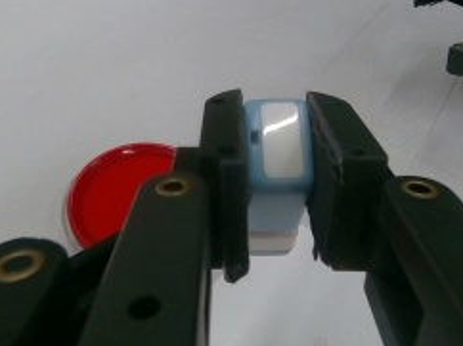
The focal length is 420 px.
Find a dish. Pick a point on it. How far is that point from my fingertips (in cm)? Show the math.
Where the fingertips would meet: at (263, 148), depth ≈ 10.8 cm
Dish: at (117, 188), depth ≈ 21.8 cm
Forward = object depth - fingertip depth = 21.8 - 10.8 = 11.0 cm
Right of the fingertips ≈ -7.2 cm
Down from the fingertips ≈ 1.6 cm
Total distance = sqrt(forward^2 + right^2 + down^2) = sqrt(11.0^2 + (-7.2)^2 + 1.6^2) = 13.2 cm
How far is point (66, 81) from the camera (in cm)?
27.8
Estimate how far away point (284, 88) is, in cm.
30.9
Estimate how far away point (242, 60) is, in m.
0.323
